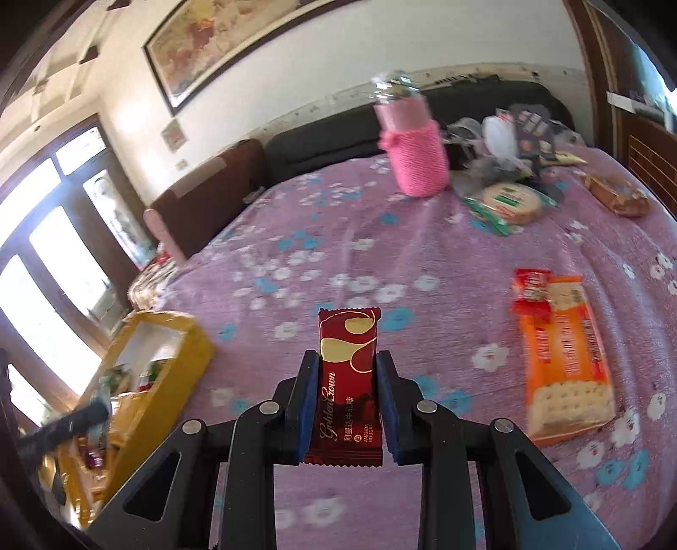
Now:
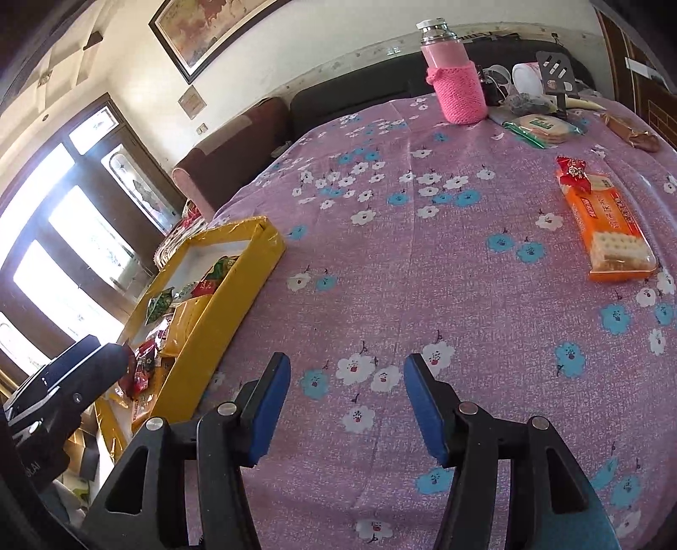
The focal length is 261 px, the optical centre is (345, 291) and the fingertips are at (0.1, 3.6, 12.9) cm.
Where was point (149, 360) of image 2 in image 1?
[101, 442]
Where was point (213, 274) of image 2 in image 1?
[150, 373]
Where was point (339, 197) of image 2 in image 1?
[270, 295]
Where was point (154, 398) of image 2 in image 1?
[108, 475]
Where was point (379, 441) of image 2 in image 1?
out of view
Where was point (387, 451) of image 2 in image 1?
out of view
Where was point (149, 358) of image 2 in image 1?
[101, 440]
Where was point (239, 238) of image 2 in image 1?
[177, 328]
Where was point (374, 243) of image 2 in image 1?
[290, 369]
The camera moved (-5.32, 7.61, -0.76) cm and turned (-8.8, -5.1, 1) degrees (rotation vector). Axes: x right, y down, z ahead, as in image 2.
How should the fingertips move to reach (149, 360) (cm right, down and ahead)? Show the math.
Same point in image 1: (101, 442)
Lens distortion: too large to triangulate
Depth by eye ≈ 21.5 cm
Right of the camera ≈ -21.0 cm
Down from the camera ≈ 7.5 cm
From the fingertips = (right, down, depth) - fingertips = (-21.0, 7.5, 21.5) - (0.1, 3.6, 12.9) = (-21.1, 3.9, 8.6) cm
Would closing now pinch that exact spot? no
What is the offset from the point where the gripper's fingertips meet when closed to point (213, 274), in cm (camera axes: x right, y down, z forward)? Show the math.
Same point in image 1: (150, 373)
Lens distortion: too large to triangulate
Depth by eye ≈ 25.0 cm
Right of the camera ≈ -13.9 cm
Down from the camera ≈ -1.7 cm
From the fingertips = (right, down, depth) - fingertips = (-13.9, -1.7, 25.0) - (0.1, 3.6, 12.9) = (-14.0, -5.3, 12.1) cm
Would closing now pinch that exact spot? no
